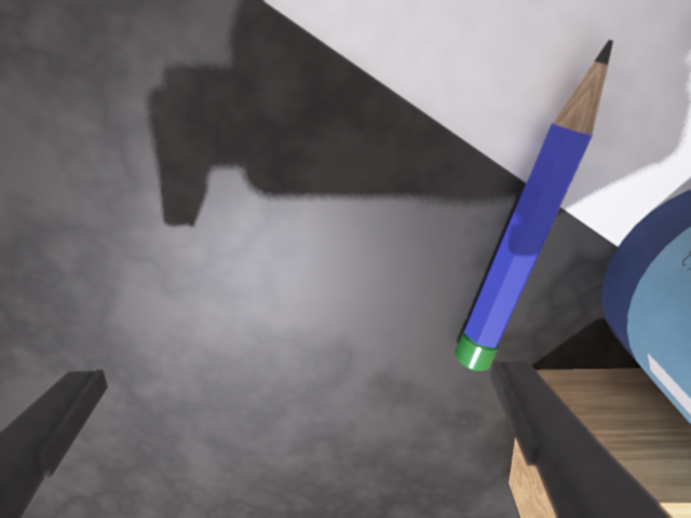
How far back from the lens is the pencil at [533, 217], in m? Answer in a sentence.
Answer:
The camera is separated from the pencil at [533, 217] by 0.124 meters.
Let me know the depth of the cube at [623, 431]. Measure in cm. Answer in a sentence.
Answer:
In this image, the depth of the cube at [623, 431] is roughly 13.0 centimeters.
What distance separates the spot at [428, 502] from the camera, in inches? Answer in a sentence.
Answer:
Seen from the camera, the spot at [428, 502] lies at a depth of 7.1 inches.
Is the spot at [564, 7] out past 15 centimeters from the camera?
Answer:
No
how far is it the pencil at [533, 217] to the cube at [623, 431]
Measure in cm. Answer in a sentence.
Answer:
The Euclidean distance from the pencil at [533, 217] to the cube at [623, 431] measures 6.2 centimeters.
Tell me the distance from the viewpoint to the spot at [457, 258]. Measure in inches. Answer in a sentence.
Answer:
The camera sees the spot at [457, 258] at a depth of 5.5 inches.
